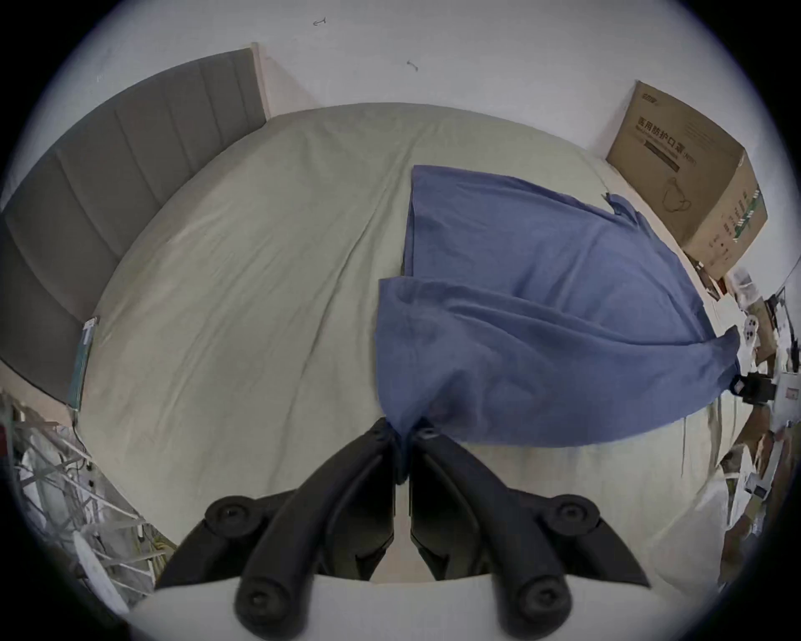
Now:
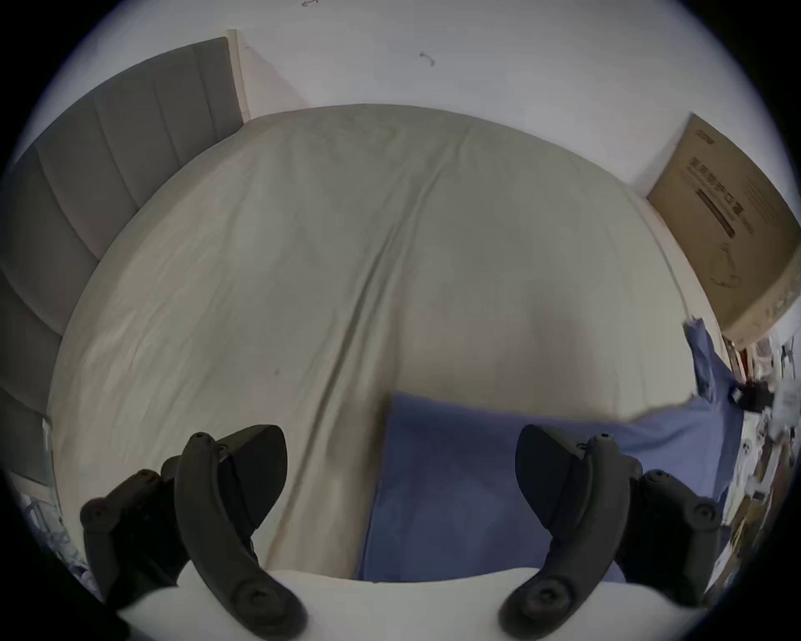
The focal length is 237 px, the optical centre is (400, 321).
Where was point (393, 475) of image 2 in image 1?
[419, 214]
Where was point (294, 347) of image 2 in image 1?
[366, 187]
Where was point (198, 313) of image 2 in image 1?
[302, 186]
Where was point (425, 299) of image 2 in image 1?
[423, 174]
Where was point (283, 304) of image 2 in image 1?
[356, 177]
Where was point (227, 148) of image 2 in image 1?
[268, 133]
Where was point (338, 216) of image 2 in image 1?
[374, 153]
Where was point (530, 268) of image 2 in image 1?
[477, 168]
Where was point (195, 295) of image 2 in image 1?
[296, 182]
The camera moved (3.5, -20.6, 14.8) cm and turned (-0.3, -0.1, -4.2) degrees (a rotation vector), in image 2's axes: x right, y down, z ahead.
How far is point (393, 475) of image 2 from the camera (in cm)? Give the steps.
Match in image 1: (419, 214)
Lens distortion: too large to triangulate
Estimated depth ~ 11.0 cm
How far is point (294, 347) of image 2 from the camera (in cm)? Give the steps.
Match in image 1: (366, 187)
Lens distortion: too large to triangulate
Estimated depth ~ 14.2 cm
